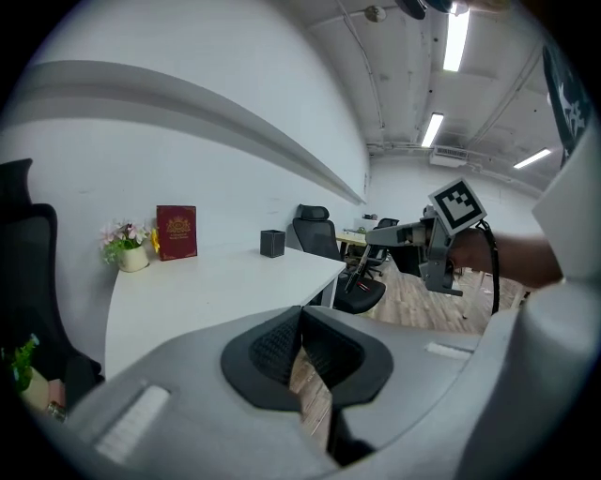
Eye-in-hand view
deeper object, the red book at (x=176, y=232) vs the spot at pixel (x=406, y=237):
red book at (x=176, y=232)
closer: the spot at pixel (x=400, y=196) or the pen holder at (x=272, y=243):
pen holder at (x=272, y=243)
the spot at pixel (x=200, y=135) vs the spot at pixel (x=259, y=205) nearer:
spot at pixel (x=200, y=135)
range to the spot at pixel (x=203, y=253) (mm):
582
